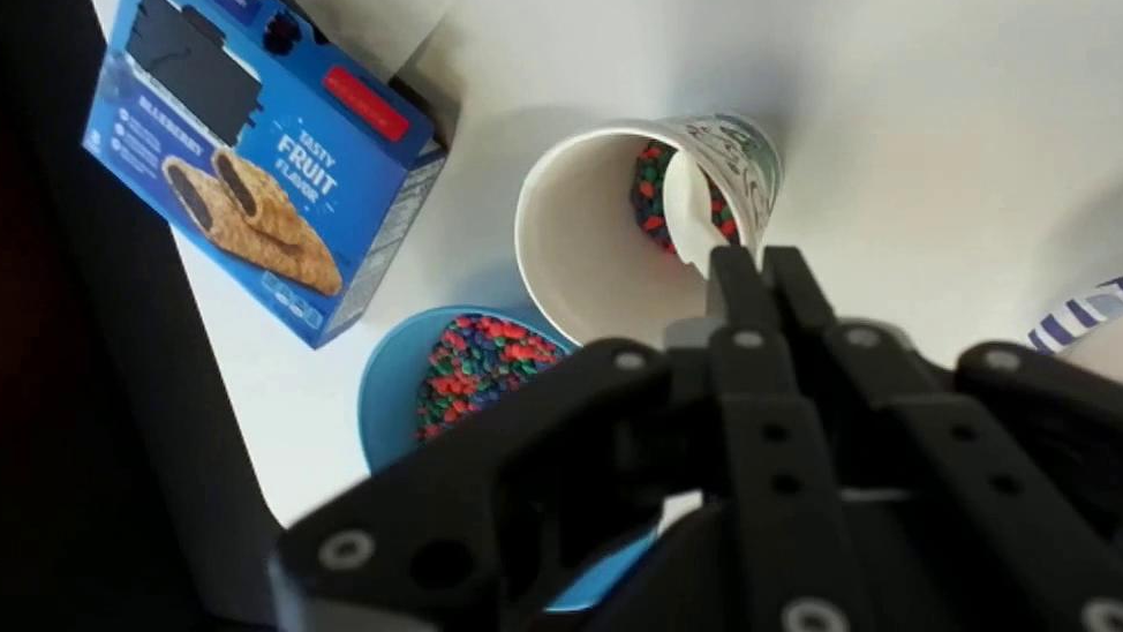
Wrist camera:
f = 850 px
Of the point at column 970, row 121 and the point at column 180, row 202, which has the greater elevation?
point at column 180, row 202
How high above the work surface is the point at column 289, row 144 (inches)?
1.7
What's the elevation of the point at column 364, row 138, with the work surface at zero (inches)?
1.6
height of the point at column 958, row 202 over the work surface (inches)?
0.0
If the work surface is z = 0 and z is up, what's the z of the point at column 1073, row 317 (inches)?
1.3
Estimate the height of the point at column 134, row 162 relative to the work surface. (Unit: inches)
1.6
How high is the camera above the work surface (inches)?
15.1
